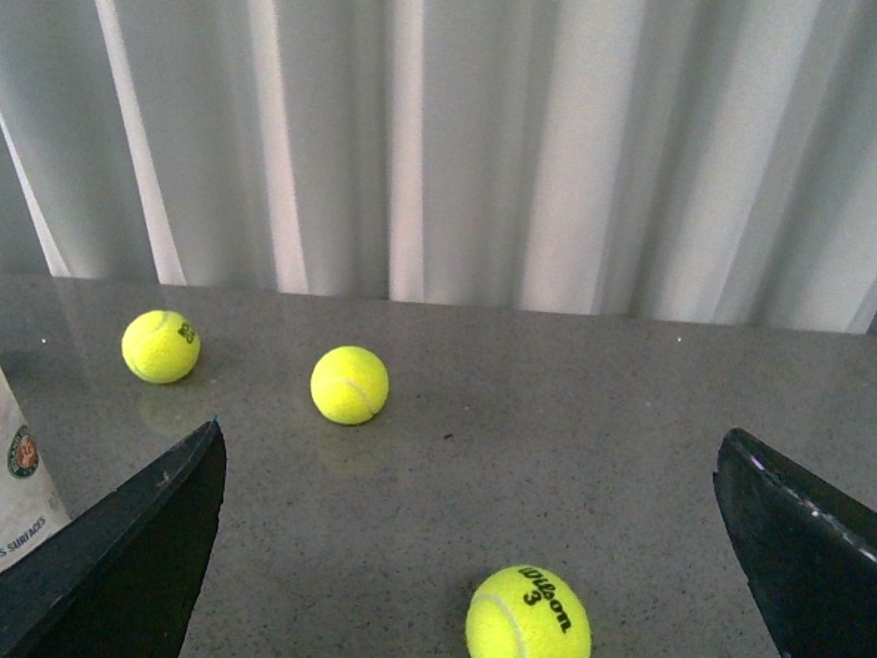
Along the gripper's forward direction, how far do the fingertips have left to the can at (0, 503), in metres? 0.121
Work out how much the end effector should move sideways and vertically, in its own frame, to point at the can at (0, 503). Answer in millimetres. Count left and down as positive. [208, 153]
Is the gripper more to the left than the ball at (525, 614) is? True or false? true
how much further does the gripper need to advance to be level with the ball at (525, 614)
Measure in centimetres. 10.5
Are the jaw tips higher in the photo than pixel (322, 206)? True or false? false
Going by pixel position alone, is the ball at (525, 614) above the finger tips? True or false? false
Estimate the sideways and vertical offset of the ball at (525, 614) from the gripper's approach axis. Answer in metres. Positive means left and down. [-0.049, 0.215]
